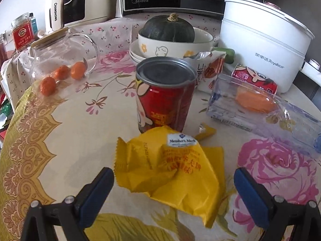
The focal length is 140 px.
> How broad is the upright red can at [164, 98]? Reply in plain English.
Around 4.8 centimeters across.
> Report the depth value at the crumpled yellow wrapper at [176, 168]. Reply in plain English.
11.8 centimeters, roughly.
